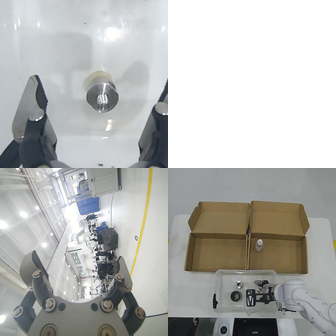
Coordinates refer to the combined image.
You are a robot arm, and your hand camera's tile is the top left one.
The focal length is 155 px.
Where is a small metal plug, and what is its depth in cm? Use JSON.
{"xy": [102, 99], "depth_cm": 11.6}
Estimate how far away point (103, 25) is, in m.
0.152
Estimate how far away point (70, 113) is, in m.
0.170
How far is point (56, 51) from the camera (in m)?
0.154
